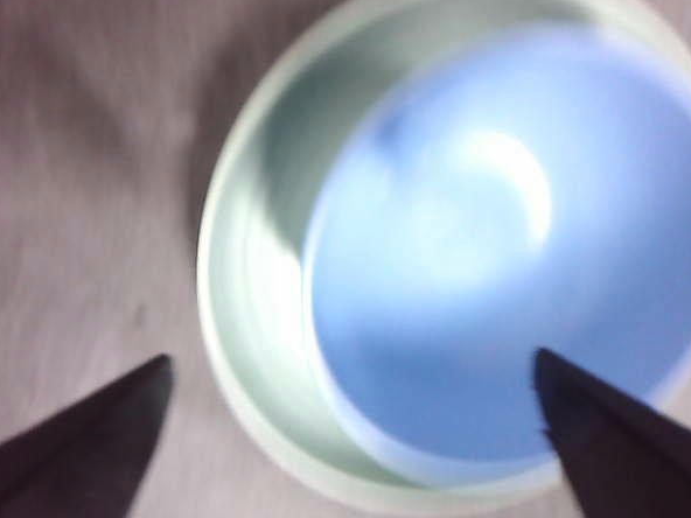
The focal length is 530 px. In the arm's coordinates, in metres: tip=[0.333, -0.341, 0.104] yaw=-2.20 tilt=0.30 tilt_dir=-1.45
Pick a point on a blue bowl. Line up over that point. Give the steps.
Blue bowl: pixel (522, 203)
Spot straight below the gripper: (324, 305)
Error right in the image ≈ 0.083 m
Error up in the image ≈ 0.028 m
Image right, in the arm's axes = (cos(yaw), sin(yaw)) = (cos(-2.20), sin(-2.20)) = (-0.589, -0.808)
Image up, in the arm's axes = (-sin(yaw), cos(yaw)) = (0.808, -0.589)
Move = error right × image right + error up × image up = 0.083 × (-0.589, -0.808) + 0.028 × (0.808, -0.589) = (-0.026, -0.084) m
Target = tip + move = (0.333, -0.341) + (-0.026, -0.084) = (0.307, -0.425) m
Distance to move = √((-0.026)² + (-0.084)²) = 0.088 m
Lined up before the move (within 0.02 m)? 0.088 ≥ 0.02, so no
